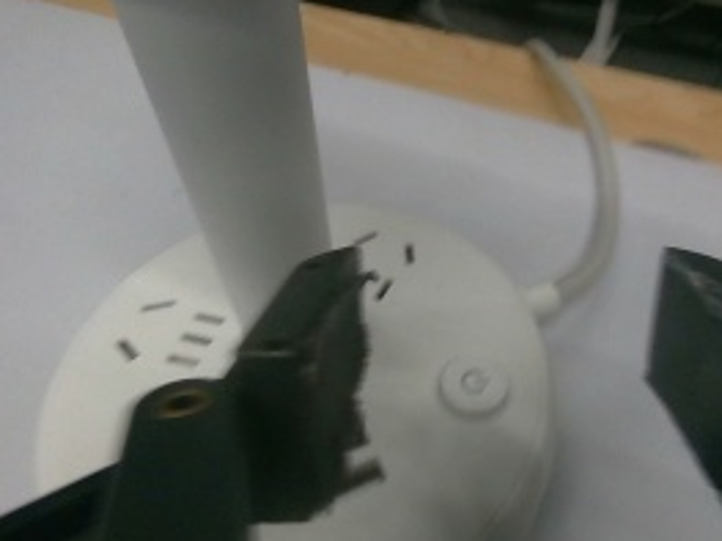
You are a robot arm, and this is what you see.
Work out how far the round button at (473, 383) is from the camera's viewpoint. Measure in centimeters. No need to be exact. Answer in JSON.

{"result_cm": 14}

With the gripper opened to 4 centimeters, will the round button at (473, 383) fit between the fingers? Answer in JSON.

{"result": true}

